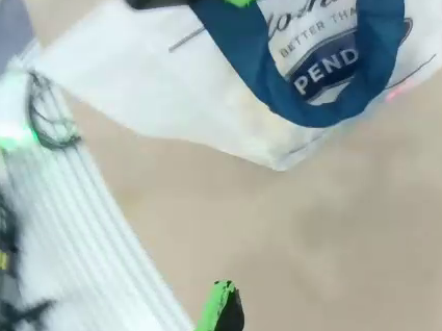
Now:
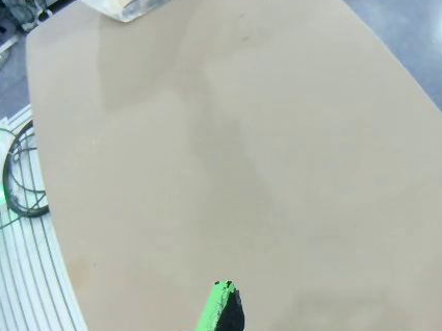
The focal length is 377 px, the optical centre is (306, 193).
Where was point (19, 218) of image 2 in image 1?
[52, 151]
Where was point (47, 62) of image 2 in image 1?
out of view
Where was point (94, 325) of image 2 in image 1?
[151, 247]
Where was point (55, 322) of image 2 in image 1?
[109, 247]
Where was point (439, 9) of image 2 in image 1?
out of view
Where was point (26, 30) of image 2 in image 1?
out of view
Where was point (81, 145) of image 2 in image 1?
hidden
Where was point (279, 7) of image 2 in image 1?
out of view
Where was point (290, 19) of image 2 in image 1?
out of view
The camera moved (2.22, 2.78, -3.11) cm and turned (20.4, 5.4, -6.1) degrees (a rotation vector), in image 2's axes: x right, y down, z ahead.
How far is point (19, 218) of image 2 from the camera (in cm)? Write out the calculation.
Same point in image 1: (52, 151)
Lens distortion: too large to triangulate
Depth ≈ 61.9 cm
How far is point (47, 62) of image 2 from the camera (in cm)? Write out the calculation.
Same point in image 1: out of view, so can't triangulate
Depth ≈ 58.9 cm
